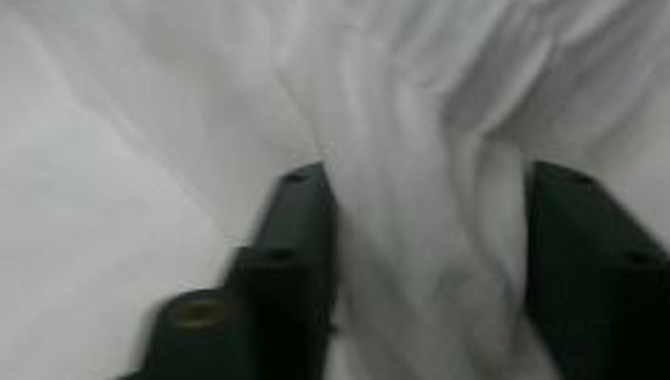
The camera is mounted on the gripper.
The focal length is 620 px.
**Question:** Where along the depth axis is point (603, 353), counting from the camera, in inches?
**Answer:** 2.8 inches.

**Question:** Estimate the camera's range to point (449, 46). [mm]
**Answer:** 97 millimetres.

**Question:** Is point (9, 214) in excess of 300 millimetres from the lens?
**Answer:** No.

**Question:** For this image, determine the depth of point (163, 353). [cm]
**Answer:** 6.4 centimetres.

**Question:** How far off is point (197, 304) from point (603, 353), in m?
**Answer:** 0.048 metres.

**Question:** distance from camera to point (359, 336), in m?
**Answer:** 0.102 metres.

